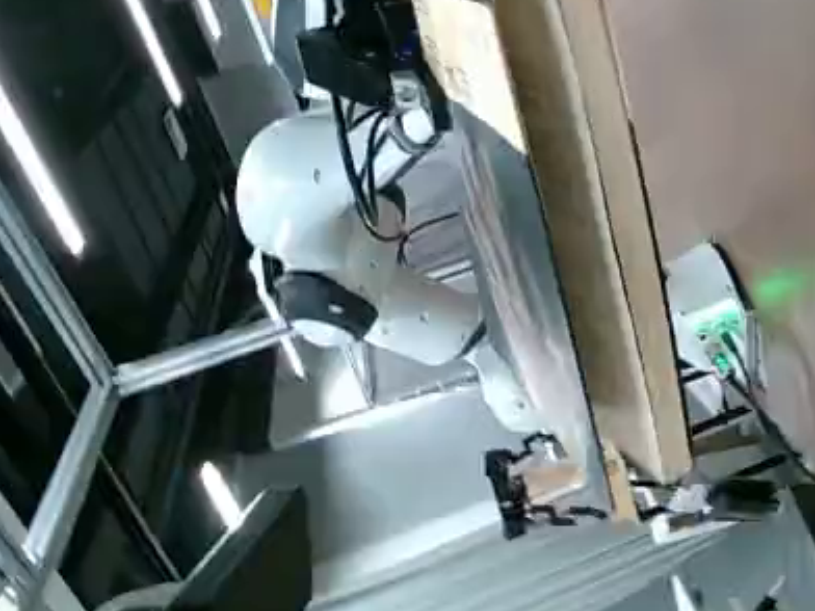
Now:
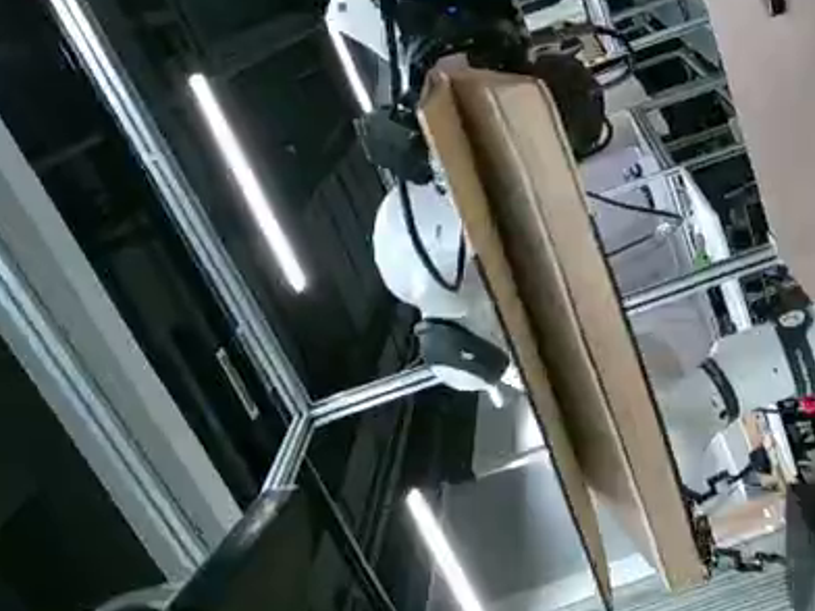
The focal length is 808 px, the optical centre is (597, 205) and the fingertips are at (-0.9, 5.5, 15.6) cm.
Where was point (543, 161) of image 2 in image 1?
[591, 63]
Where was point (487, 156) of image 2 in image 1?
[525, 59]
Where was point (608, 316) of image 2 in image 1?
[637, 224]
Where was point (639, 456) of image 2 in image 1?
[649, 362]
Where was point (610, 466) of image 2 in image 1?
[618, 376]
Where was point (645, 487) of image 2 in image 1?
[652, 390]
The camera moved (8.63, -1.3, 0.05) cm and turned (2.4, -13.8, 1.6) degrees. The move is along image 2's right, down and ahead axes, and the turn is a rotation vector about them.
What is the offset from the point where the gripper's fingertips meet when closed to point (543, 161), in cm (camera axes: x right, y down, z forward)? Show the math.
In image 1: (591, 63)
Lens distortion: small
Without the rotation = (591, 63) rotated by (-2.4, 13.8, -1.6) degrees = (785, 92)
Shift in x = 785 - 543 = 242 px
Pixels from centre = 785 - 597 = 188 px
Depth = (focal length · move right - pixels from centre · move ahead) / shift = (808 · 8.63 - 188 · 0.05) / 242 = (6973.04 - 9.4) / 242 = 6963.64 / 242 = 28.8 cm
Right of the camera = (x - centre x) · depth / focal length = (543 - 597) · 28.8 / 808 = -1.9 cm
Down from the camera = (y - centre y) · depth / focal length = (161 - 205) · 28.8 / 808 = -1.6 cm
Offset = (right, down, depth) - fingertips = (-1.9, -1.6, 28.8) - (-0.9, 5.5, 15.6) = (-1.0, -7.1, 13.2) cm
Between the fingers? no
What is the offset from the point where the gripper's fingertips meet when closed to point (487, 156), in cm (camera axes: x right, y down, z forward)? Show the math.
In image 1: (525, 59)
Lens distortion: small
Without the rotation = (525, 59) rotated by (-2.4, 13.8, -1.6) degrees = (717, 92)
Shift in x = 717 - 487 = 230 px
Pixels from centre = 717 - 597 = 120 px
Depth = (focal length · move right - pixels from centre · move ahead) / shift = (808 · 8.63 - 120 · 0.05) / 230 = (6973.04 - 6) / 230 = 6967.04 / 230 = 30.3 cm
Right of the camera = (x - centre x) · depth / focal length = (487 - 597) · 30.3 / 808 = -4.1 cm
Down from the camera = (y - centre y) · depth / focal length = (156 - 205) · 30.3 / 808 = -1.8 cm
Offset = (right, down, depth) - fingertips = (-4.1, -1.8, 30.3) - (-0.9, 5.5, 15.6) = (-3.2, -7.3, 14.7) cm
Between the fingers? no
